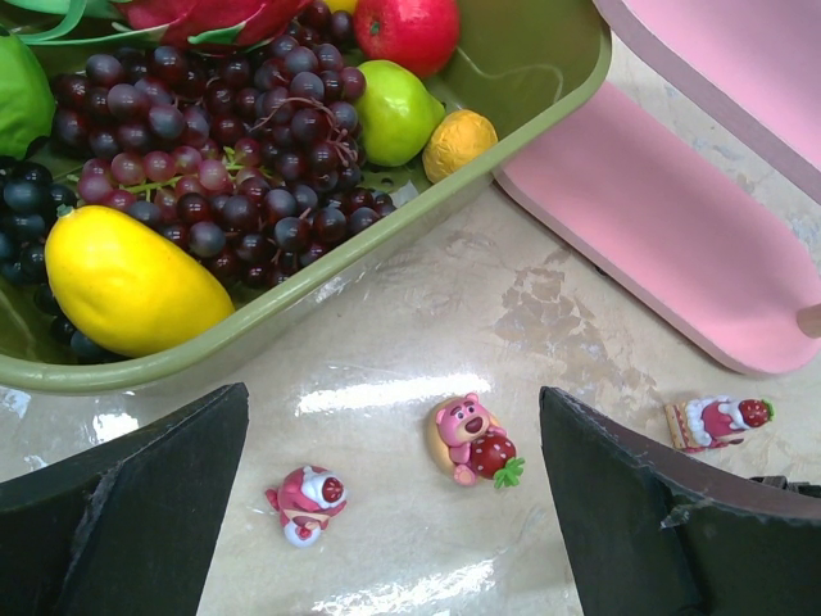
depth of the yellow mango located at (132,291)
Use centimeters.

Measured from the camera, the yellow mango located at (132,291) is 23.5 centimetres away.

Tell me the along-axis distance from the gripper's tips to the red apple located at (408,32). Use centimeters.

To be level with the red apple located at (408,32), the gripper must still advance 30.4 centimetres.

How far forward along the gripper's axis does the pink-white figurine located at (312,494) sit relative to the gripper's fingertips? Use centimeters.

In the gripper's forward direction, the gap from the tips to the pink-white figurine located at (312,494) measures 2.9 centimetres.

Is the strawberry located at (494,461) within a radius of 50 centimetres around the gripper fingertips? Return a boolean.

true

In order to align with the yellow mango located at (132,291), should the arm translate left or right?

The yellow mango located at (132,291) lies to the gripper's left.

Tell me whether the pink-white figurine located at (312,494) is left or right of the end effector.

In this image, the pink-white figurine located at (312,494) sits on the gripper's left.

